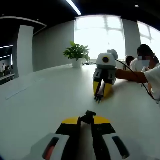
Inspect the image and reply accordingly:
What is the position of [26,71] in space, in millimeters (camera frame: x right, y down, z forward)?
(-2078, -345, 2133)

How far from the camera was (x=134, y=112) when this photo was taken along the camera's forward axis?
4.62 inches

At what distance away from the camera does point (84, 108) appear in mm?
158

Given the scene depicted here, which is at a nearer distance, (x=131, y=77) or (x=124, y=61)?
(x=131, y=77)

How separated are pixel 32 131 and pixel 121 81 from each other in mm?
411

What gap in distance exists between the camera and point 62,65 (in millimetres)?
1287

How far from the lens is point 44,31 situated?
2.29 meters

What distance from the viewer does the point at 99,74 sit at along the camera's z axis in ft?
0.83

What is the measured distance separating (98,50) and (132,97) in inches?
88.12

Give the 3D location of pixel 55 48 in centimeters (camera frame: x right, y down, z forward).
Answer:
(-92.6, -121.6, 239.3)

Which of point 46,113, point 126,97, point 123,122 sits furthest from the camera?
point 126,97

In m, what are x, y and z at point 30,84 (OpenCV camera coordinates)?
(-0.285, 0.022, 0.336)

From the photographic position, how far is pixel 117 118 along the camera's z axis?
11.5 centimetres

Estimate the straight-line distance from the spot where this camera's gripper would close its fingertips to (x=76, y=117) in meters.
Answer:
0.03

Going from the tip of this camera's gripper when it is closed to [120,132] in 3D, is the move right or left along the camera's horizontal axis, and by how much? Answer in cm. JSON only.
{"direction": "right", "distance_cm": 6.7}

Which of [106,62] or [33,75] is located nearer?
[106,62]

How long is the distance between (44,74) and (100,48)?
80.05 inches

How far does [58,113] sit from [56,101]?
0.162 ft

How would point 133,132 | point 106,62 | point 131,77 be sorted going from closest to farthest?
point 133,132, point 106,62, point 131,77

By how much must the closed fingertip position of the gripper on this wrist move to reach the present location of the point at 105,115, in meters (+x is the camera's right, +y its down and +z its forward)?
(0.050, 0.019, 0.008)

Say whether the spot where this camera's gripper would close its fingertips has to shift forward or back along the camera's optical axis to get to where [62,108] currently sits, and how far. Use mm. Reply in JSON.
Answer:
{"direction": "forward", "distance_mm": 39}

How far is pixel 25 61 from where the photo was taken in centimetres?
202.1

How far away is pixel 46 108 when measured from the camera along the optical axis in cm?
15.5

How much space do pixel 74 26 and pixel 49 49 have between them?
1343 mm

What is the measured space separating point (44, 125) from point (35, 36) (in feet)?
12.61

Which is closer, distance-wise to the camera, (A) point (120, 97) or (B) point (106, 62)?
(A) point (120, 97)

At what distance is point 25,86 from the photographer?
1.027 feet
